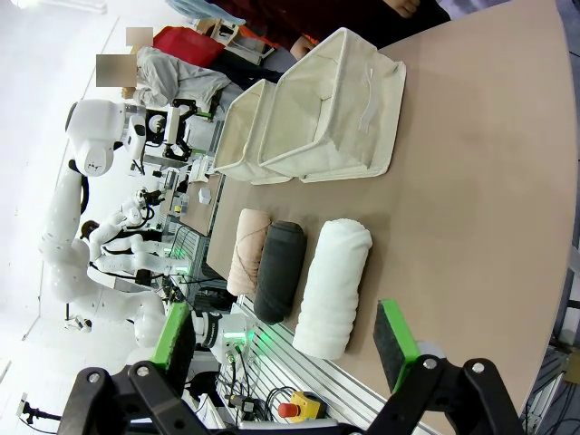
Quick one: the cream towel at column 246, row 249 or the white towel at column 334, row 285, which is farther out from the camera? Use a full sentence. -> Of the white towel at column 334, row 285 and the cream towel at column 246, row 249, the one sitting further away is the cream towel.
What is the true 3D distance from the white towel at column 334, row 285 to the dark grey towel at column 279, row 270? Use a full sentence. -> The vector from the white towel at column 334, row 285 to the dark grey towel at column 279, row 270 has a length of 18.4 cm.
Any idea how wide the dark grey towel at column 279, row 270 is? Use a full sentence. -> The dark grey towel at column 279, row 270 measures 8.3 cm across.
At what distance from the camera does the dark grey towel at column 279, row 270 appear? Use a full sentence. -> The photo places the dark grey towel at column 279, row 270 at a depth of 63.3 cm.
The dark grey towel at column 279, row 270 — how long is it? Use a full sentence. -> Lengthwise, the dark grey towel at column 279, row 270 comes in at around 21.1 cm.
